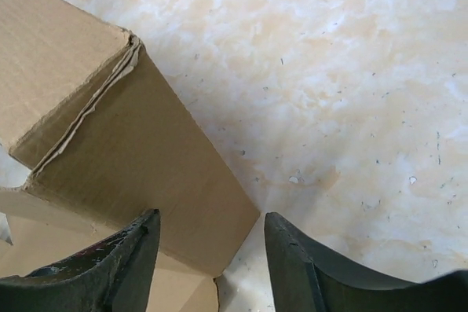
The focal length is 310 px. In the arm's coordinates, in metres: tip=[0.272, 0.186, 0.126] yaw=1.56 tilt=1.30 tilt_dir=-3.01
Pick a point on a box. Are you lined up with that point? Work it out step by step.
Box: pixel (76, 100)
Spot straight below the gripper: (276, 253)
Gap right in the image ~ -0.011 m
Gap up in the image ~ 0.026 m
Image right, in the arm's axes = (cos(yaw), sin(yaw)) = (cos(1.56), sin(1.56)) = (0.011, 1.000)
Image up, in the arm's axes = (-sin(yaw), cos(yaw)) = (-1.000, 0.011)
Move = gap right * image right + gap up * image up = -0.011 * (0.011, 1.000) + 0.026 * (-1.000, 0.011) = (-0.026, -0.011) m
Goal = tip + move = (0.272, 0.186) + (-0.026, -0.011) = (0.246, 0.175) m
Distance to move = sqrt((-0.026)**2 + (-0.011)**2) = 0.028 m
Lined up (within 0.02 m)? 0.028 >= 0.02, so no
